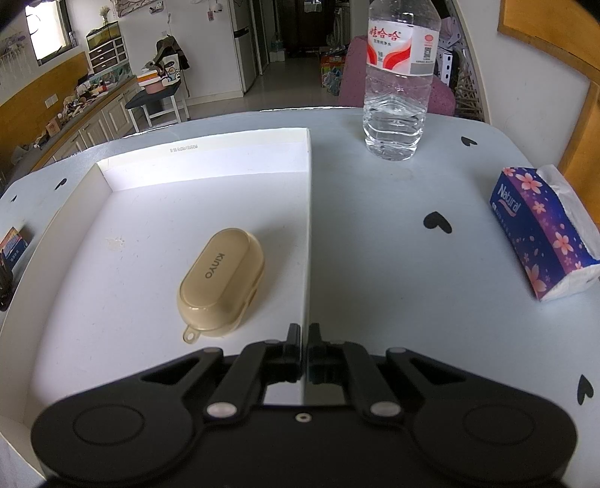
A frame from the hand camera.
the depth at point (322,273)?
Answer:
about 20.7 cm
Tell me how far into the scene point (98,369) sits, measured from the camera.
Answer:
about 16.1 cm
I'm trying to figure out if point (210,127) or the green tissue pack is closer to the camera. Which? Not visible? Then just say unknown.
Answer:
unknown
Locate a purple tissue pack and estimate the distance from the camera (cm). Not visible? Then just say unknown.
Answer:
(544,229), 15.9 cm
